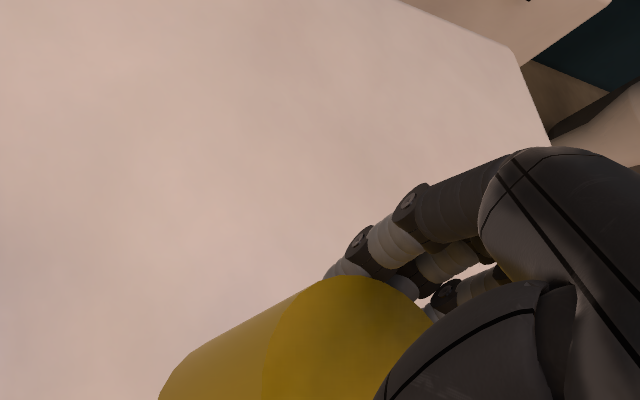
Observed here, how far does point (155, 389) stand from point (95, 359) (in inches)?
1.71

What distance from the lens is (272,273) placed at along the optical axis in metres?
0.489

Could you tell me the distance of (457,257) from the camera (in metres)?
0.163

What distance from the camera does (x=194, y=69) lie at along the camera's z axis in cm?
53.5

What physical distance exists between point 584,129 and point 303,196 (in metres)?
2.091

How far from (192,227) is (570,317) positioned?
1.343ft

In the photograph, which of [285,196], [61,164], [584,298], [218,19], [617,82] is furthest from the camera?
[617,82]

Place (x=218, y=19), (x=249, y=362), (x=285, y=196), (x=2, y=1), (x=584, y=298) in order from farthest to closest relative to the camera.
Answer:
(x=218, y=19), (x=285, y=196), (x=2, y=1), (x=249, y=362), (x=584, y=298)

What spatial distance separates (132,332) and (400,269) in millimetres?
277

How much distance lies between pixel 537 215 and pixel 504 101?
0.851 m

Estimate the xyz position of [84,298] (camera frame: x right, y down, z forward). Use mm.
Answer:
(-153, 64, 387)

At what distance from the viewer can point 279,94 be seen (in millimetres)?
590

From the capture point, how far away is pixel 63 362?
0.362 m

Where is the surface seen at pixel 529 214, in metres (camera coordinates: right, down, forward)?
(0.033, 0.002, 0.093)

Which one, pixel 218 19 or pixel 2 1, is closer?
pixel 2 1

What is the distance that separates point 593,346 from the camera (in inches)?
2.50

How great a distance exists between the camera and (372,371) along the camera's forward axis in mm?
148

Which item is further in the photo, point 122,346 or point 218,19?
point 218,19

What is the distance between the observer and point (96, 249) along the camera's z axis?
406mm

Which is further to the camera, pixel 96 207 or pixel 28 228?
pixel 96 207

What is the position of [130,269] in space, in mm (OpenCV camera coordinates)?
(-132, 48, 415)

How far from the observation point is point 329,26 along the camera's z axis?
27.38 inches

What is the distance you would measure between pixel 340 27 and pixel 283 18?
0.089 metres
